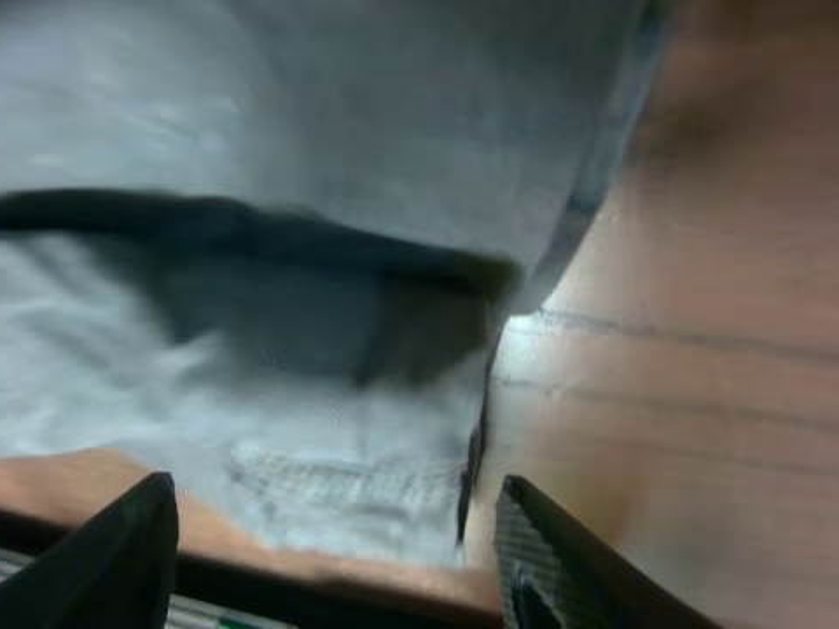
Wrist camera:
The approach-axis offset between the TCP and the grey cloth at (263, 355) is 0.055 m.
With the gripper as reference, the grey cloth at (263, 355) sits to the left.
